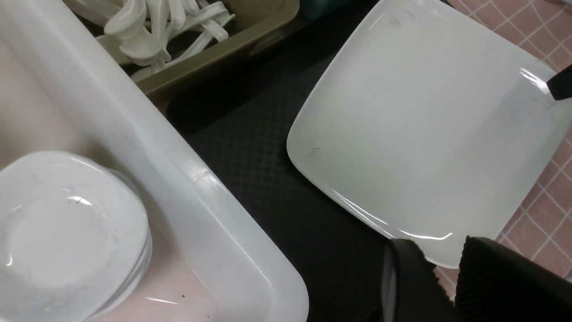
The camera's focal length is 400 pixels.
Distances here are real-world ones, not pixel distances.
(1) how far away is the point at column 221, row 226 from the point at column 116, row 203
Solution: Straight line: 127 mm.
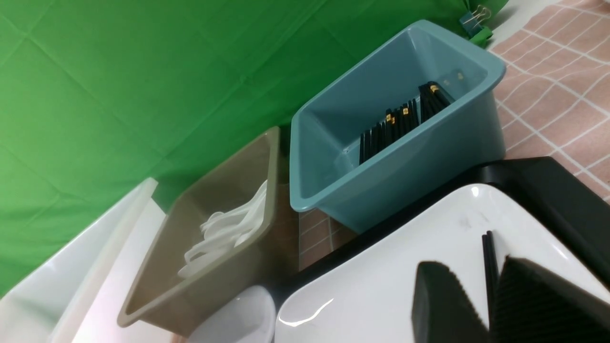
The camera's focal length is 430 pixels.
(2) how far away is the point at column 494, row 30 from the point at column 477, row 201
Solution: Straight line: 383 mm.
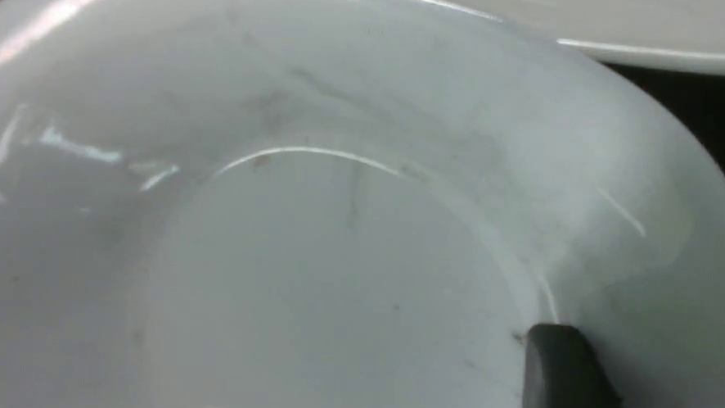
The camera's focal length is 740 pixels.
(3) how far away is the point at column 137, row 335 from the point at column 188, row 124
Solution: Straight line: 44 mm.
